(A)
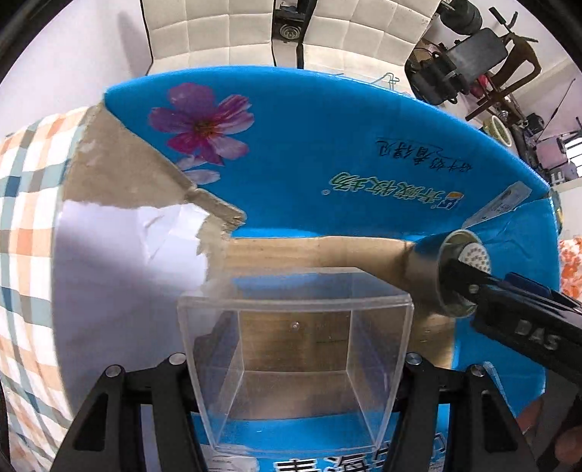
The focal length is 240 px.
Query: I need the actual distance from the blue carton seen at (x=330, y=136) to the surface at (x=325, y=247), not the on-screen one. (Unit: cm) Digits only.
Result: 10.1
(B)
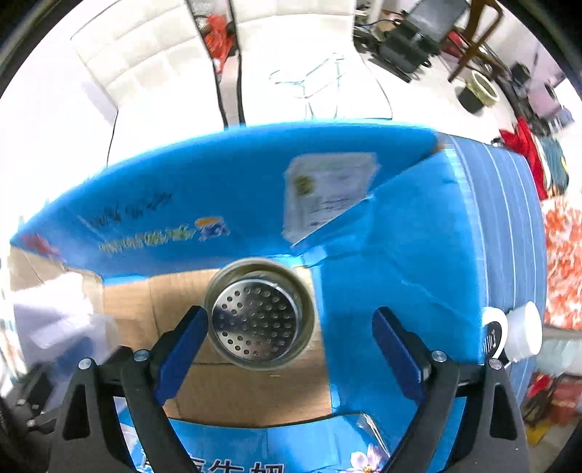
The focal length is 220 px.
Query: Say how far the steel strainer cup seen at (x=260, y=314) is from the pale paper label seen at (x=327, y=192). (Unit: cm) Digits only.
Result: 7.6
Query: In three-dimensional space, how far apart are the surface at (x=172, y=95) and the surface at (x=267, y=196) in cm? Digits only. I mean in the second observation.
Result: 76.8
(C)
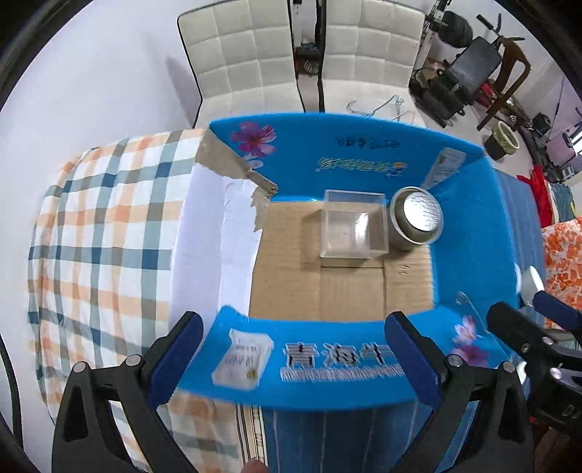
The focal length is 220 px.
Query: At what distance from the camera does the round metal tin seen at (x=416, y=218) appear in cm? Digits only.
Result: 22.1
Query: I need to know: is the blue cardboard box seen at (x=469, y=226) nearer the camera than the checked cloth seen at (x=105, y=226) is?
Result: yes
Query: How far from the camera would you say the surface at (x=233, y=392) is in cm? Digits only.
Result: 14.8
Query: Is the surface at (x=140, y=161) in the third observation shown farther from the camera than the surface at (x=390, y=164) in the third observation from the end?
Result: yes
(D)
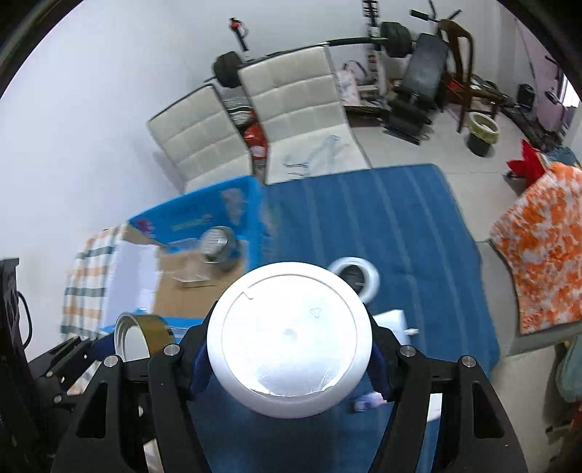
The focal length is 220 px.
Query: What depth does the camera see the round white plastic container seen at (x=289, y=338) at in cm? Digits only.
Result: 8.4
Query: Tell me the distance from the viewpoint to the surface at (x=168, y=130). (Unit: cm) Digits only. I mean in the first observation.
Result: 9.7
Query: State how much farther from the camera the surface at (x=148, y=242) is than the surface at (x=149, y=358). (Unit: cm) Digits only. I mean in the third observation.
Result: 22.3
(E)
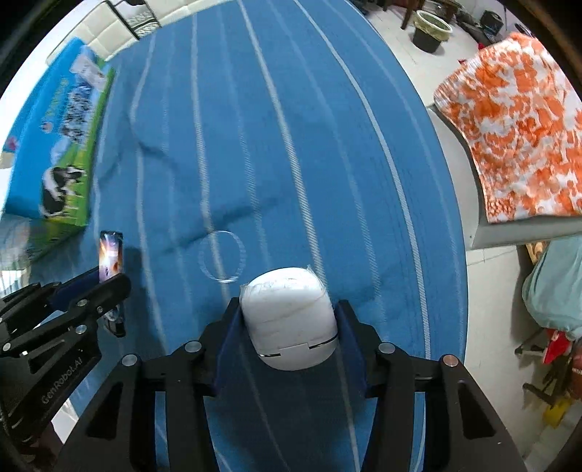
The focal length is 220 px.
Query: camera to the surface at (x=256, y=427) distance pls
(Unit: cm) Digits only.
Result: 14.2
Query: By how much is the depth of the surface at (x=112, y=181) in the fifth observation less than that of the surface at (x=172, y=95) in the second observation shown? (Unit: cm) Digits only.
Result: 38.5
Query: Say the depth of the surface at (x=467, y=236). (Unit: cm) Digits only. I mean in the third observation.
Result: 21.8
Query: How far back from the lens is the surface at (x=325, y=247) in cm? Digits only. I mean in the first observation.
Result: 18.9
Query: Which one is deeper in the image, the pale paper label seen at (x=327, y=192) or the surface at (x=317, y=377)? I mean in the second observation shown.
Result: surface at (x=317, y=377)
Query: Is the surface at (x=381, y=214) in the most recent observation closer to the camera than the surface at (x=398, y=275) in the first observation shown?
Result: yes
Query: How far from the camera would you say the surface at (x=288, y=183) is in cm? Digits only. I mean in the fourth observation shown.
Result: 45.8
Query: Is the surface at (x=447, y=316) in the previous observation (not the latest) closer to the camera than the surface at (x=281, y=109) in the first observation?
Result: no
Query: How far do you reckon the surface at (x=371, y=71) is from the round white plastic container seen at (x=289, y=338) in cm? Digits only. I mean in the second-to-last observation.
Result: 217.9
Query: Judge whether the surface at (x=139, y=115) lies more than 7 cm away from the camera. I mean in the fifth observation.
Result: yes
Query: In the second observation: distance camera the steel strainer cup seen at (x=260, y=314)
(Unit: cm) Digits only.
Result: 12.2
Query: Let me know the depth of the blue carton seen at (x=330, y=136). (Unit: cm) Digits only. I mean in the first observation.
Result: 10.9
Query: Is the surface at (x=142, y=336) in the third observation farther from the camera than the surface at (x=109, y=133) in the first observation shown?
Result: yes
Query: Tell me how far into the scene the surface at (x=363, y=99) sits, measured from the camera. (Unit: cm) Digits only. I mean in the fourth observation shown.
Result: 162.5
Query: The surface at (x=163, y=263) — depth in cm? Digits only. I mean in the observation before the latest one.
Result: 45.0
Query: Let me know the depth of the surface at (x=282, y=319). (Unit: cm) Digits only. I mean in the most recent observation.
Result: 10.4
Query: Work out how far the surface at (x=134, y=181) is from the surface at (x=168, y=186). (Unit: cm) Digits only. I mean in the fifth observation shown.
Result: 4.4
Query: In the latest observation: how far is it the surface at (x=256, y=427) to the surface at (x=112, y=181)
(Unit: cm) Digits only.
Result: 26.4
